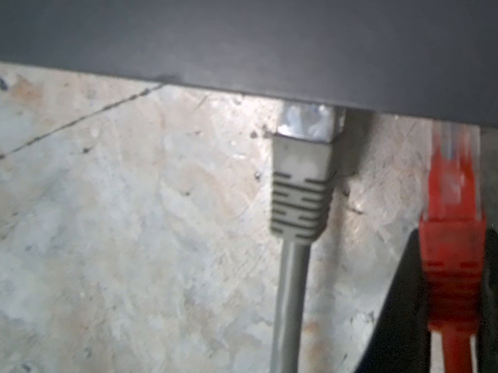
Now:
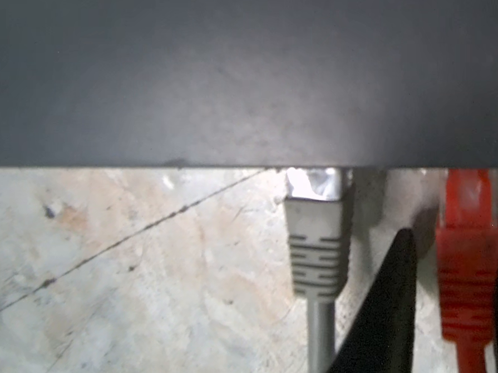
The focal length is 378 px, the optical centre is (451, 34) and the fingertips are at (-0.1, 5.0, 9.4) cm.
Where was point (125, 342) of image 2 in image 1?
[73, 227]
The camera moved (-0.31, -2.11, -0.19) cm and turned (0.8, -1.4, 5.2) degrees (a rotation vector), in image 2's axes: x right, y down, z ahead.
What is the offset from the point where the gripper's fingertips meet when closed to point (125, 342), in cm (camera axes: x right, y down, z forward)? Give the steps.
Match in image 1: (73, 227)
Lens distortion: small, but non-square pixels can throw off triangulation
Depth by eye ~ 10.3 cm
Right of the camera ~ -9.0 cm
Down from the camera ~ 7.9 cm
Offset = (right, down, depth) - fingertips = (-9.0, 7.9, 10.3) - (-0.1, 5.0, 9.4) = (-8.9, 2.9, 0.9) cm
Would closing now pinch that exact spot? no
